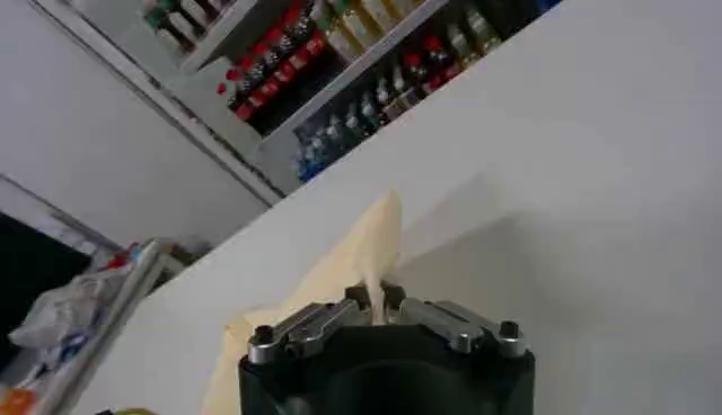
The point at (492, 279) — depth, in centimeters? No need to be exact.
24 centimeters
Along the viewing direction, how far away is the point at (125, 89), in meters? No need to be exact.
1.96 meters
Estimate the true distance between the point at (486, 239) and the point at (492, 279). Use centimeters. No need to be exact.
3 centimeters
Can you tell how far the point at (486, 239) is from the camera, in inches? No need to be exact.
10 inches
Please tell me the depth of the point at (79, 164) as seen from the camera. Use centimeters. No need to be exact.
232 centimeters
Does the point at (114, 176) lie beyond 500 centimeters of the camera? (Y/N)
N
